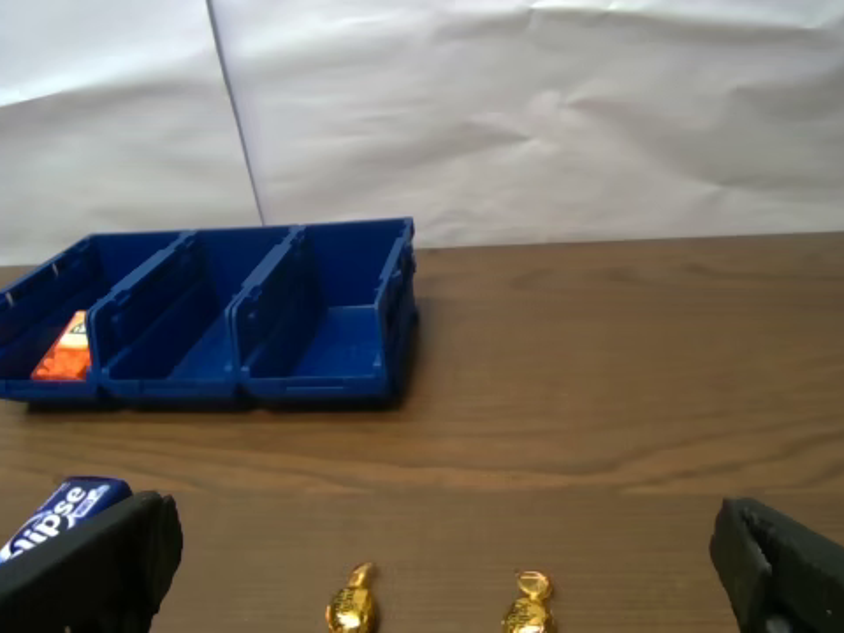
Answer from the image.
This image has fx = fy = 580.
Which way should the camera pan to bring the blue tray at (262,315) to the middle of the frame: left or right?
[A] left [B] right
[A]
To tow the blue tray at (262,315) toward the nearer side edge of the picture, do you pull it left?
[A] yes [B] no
[A]
